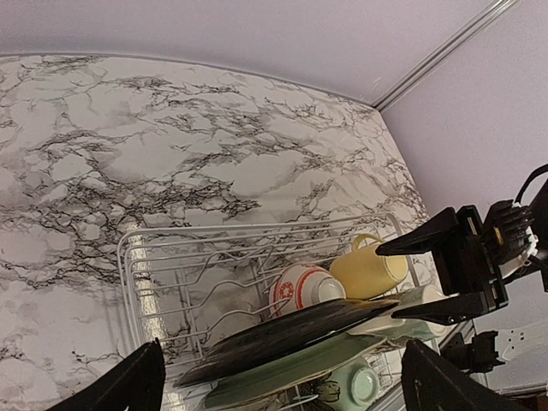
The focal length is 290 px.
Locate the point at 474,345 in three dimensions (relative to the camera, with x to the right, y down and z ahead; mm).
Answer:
(424, 292, 483)

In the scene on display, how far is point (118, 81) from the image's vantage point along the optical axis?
1.332 feet

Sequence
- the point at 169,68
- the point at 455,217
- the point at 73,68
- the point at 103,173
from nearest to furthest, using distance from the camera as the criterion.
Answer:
1. the point at 455,217
2. the point at 103,173
3. the point at 73,68
4. the point at 169,68

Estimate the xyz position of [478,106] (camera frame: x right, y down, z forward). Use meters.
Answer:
(0.555, -0.292, 0.641)

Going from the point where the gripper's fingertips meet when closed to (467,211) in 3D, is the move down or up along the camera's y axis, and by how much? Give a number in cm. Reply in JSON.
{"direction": "up", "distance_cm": 5.2}

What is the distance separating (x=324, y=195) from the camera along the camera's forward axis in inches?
21.57

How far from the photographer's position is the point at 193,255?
1.194 feet

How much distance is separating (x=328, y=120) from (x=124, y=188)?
0.501 meters

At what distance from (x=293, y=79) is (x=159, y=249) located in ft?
1.741

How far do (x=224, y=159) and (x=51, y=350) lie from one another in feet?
1.211

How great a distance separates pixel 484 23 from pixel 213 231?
0.896 meters

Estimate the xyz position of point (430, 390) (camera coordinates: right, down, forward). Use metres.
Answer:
(0.047, 0.056, 0.069)

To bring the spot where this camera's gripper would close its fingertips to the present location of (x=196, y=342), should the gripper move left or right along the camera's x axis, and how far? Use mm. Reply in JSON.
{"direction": "left", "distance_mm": 102}

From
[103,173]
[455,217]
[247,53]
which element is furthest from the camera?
[247,53]

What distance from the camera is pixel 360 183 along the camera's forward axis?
0.634 meters

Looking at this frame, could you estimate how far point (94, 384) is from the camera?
6.0 centimetres

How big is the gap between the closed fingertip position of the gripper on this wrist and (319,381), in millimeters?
285

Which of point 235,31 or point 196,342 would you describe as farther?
point 235,31

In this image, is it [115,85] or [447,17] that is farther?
[447,17]

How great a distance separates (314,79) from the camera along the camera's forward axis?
2.299ft

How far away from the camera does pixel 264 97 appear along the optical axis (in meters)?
0.583

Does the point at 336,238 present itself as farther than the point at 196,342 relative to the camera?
Yes

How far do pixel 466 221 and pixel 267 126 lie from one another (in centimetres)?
41.2

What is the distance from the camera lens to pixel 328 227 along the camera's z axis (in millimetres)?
517

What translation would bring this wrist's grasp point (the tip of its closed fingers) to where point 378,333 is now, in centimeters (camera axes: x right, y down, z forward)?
(8.3, 5.1, 12.9)

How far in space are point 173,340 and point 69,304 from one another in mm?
130

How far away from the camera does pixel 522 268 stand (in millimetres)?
210
